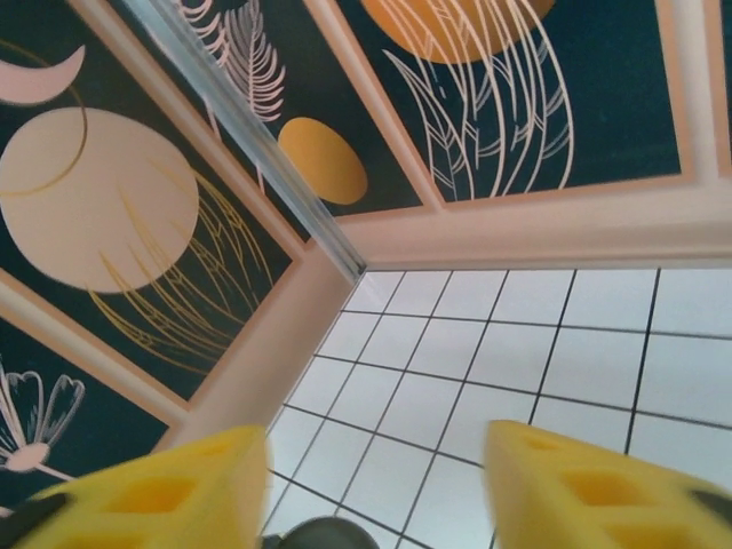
Under 750 millimetres from the camera, the spot at pixel column 625, row 451? Yes or no?
yes
Is the spot at pixel column 367, row 32 nearer to the camera than the spot at pixel column 692, row 427, or the other way round?
the spot at pixel column 692, row 427
Does the spot at pixel column 598, row 166 or the spot at pixel column 518, row 455 sit farther from the camera?
the spot at pixel column 598, row 166
